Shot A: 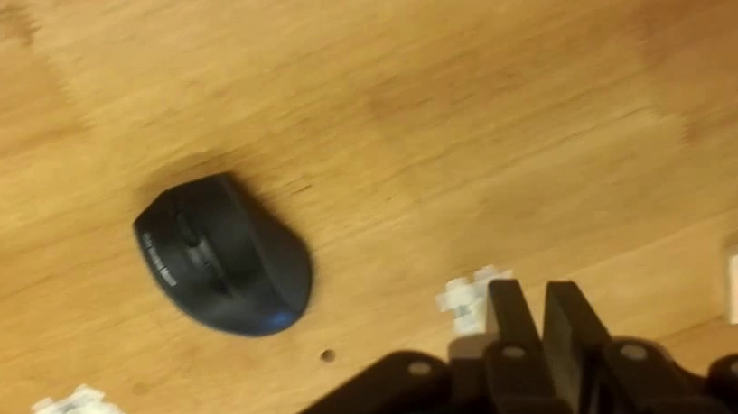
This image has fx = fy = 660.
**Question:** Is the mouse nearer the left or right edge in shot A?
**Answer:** left

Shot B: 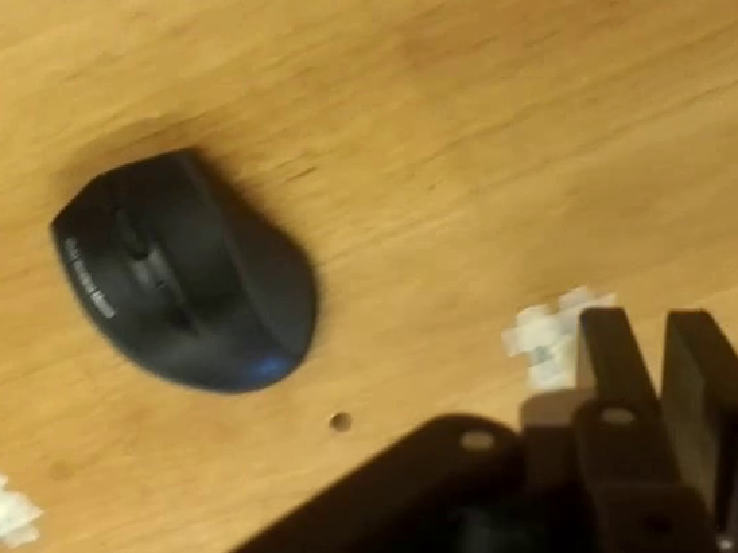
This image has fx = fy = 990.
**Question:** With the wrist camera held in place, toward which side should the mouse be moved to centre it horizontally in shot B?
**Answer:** right

